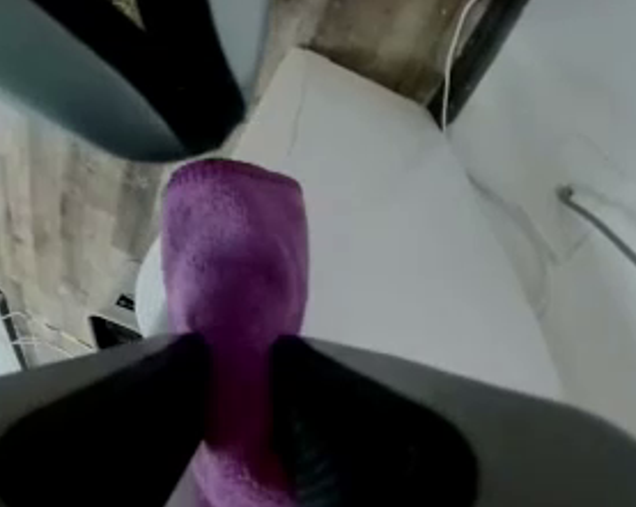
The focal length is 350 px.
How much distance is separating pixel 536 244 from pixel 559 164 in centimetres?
8.0

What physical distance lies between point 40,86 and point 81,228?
3.514ft

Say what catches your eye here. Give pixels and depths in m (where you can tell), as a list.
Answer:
- smooth white boxy water dispenser (405,237)
- purple cloth (239,264): 0.112 m

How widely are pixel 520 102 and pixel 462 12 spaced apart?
23.2 cm

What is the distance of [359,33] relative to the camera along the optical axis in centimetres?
51.9

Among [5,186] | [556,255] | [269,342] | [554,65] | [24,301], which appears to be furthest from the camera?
[24,301]

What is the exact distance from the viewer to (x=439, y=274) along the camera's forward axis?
0.264m

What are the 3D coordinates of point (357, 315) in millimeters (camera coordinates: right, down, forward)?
(21, 34, 198)

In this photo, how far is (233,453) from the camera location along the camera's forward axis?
0.096 metres

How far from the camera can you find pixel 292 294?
0.394 feet

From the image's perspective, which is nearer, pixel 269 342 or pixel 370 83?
pixel 269 342

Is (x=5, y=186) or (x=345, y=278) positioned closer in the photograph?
(x=345, y=278)

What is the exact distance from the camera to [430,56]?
1.786 ft

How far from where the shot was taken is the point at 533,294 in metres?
0.303

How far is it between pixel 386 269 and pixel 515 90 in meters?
0.344

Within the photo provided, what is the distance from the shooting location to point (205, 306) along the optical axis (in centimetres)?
10.9

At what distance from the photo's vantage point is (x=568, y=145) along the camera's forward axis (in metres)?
0.304

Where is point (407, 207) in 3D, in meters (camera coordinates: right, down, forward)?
(0.079, -0.038, 0.306)
